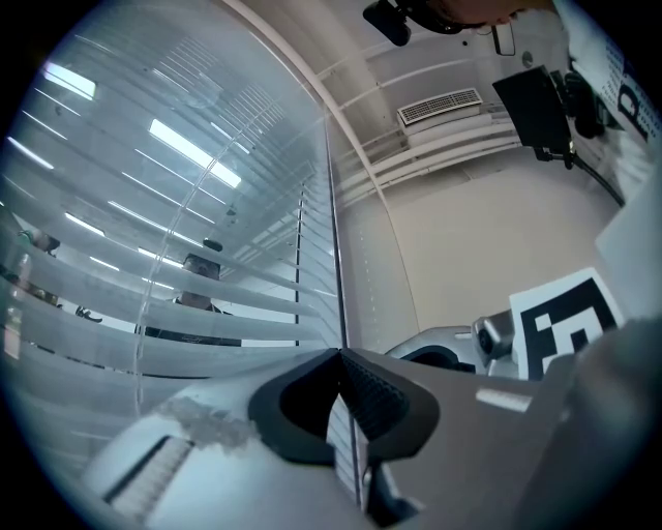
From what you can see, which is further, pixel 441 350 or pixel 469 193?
pixel 469 193

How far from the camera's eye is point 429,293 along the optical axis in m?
1.46

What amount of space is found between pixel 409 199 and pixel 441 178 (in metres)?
0.56

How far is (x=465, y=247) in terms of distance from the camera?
138.7 centimetres

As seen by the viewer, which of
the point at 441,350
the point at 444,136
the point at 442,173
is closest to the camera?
the point at 441,350

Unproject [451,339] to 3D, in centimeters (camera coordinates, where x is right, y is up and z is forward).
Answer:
(10.6, -6.8, 11.6)

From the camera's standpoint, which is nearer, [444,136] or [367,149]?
[444,136]

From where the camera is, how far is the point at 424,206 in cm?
174.9

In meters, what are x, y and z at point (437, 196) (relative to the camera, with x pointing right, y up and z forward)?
(1.293, 0.879, 1.701)

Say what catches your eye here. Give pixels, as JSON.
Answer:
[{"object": "ceiling vent", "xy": [440, 105]}, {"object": "dark wall panel", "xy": [533, 105]}]

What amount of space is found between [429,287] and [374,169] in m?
1.48

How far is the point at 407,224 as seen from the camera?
5.906 ft

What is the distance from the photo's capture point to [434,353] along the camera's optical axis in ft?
0.39

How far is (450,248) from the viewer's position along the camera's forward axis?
147.3cm

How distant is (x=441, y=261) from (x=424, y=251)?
214 millimetres

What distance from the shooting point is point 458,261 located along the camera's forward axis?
1.40 m

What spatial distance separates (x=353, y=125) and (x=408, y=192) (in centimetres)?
117.0

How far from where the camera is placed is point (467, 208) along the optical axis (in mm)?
1468
